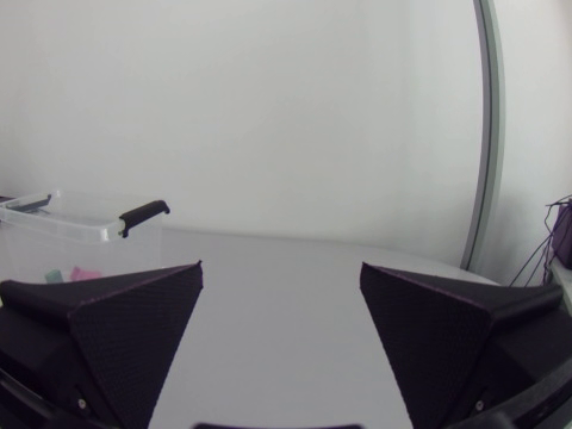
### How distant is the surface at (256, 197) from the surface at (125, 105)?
52.4 cm.

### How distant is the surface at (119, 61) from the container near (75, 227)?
75.0 cm.

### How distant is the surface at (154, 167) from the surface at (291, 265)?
51.1 cm.

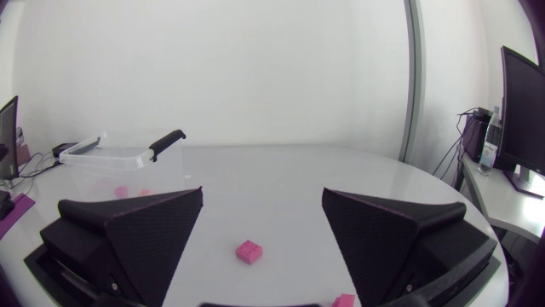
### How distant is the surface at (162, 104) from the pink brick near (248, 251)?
72.1 cm.

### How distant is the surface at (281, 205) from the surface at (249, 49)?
57.7 cm.

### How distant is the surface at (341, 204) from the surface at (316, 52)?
74.9 cm.

